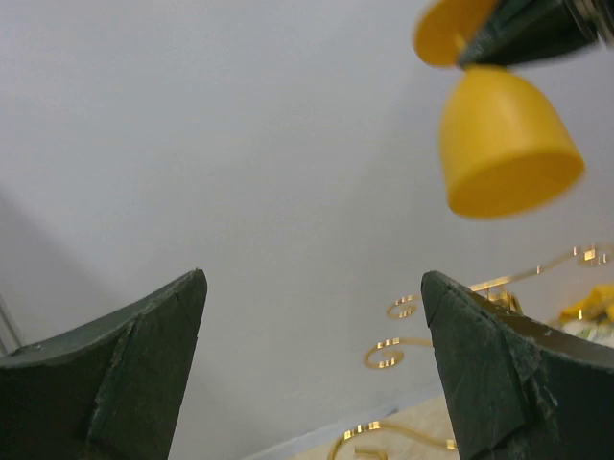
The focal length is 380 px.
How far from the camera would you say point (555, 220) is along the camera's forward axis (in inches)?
26.91

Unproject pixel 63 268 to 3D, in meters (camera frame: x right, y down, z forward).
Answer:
(-0.431, 0.066, 0.644)

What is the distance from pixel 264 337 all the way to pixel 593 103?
0.728 metres

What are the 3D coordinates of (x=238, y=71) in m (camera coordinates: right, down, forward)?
(-0.124, -0.269, 0.629)

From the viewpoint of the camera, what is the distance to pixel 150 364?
10.0 cm

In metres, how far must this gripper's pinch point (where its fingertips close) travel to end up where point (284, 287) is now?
0.533

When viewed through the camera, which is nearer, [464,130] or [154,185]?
[464,130]

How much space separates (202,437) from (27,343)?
1.163 feet

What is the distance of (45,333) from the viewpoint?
2.142 ft

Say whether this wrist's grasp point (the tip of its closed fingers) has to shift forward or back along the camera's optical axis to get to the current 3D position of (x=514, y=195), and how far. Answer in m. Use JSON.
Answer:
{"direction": "forward", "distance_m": 0.104}

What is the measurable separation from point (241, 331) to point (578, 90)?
74.2 cm

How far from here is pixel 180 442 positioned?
69.0 cm

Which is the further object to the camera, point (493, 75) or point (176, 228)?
point (176, 228)

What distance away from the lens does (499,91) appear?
0.838 feet

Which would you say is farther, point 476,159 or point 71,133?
point 71,133

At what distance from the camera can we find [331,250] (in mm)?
671

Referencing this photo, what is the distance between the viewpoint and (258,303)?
26.54 inches

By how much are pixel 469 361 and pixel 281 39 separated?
2.110ft

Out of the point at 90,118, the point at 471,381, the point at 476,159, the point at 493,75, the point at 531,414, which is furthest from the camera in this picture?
the point at 90,118

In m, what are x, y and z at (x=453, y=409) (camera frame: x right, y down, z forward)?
(0.044, 0.056, 0.116)

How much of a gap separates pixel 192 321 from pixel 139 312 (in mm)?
36

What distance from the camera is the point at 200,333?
67.4 cm

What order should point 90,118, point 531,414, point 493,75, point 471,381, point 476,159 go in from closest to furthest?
point 531,414
point 471,381
point 476,159
point 493,75
point 90,118

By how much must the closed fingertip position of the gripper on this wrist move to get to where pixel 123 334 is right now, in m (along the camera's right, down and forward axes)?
(-0.045, 0.005, -0.063)

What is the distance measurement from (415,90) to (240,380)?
608 millimetres

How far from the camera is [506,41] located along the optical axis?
26.9 cm

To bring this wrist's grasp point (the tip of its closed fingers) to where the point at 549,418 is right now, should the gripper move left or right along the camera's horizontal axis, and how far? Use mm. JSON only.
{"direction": "right", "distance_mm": 43}
